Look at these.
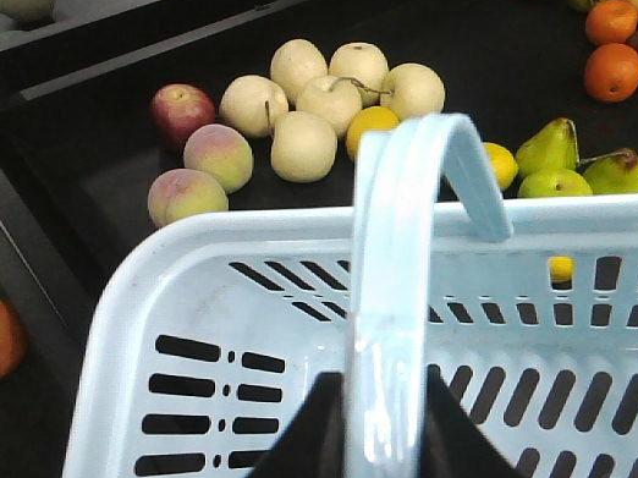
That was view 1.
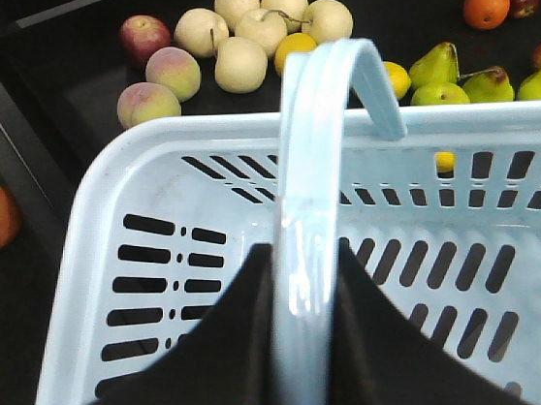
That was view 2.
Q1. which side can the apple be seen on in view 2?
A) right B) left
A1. B

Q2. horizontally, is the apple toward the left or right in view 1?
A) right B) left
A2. B

